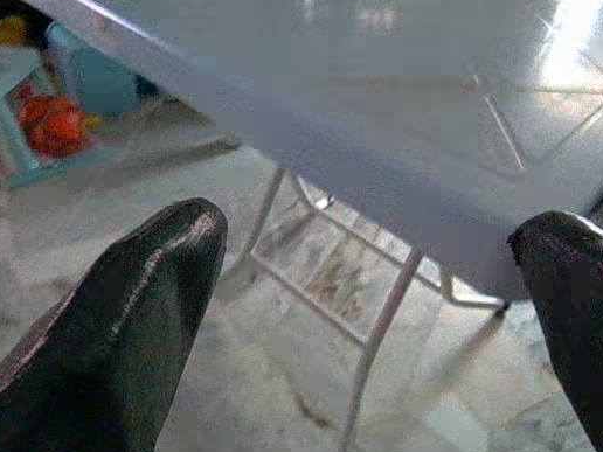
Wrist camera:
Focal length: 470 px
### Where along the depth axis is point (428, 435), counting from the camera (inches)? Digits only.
35

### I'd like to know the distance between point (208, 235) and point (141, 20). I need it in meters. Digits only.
0.28

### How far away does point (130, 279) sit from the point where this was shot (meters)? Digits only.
0.07

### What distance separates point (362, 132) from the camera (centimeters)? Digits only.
21

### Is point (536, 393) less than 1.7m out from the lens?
Yes

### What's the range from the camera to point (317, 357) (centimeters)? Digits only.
98

